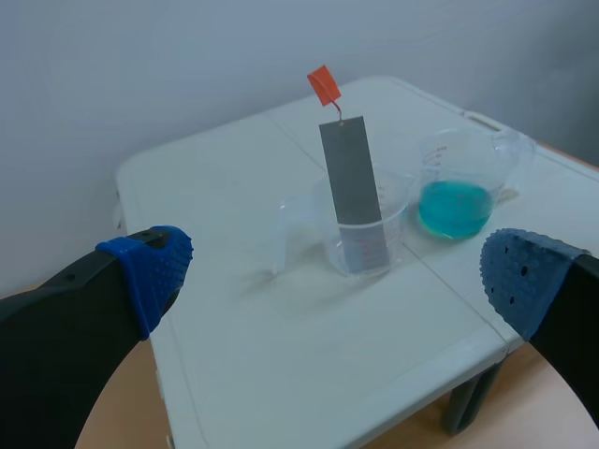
The z-distance from the camera to the spot at pixel (575,161) is forty-seven centimetres.
The z-distance from the camera to the spot at pixel (6,201) is sixty-four centimetres.
The z-distance from the camera to the spot at pixel (432,312) is thirty-four centimetres.
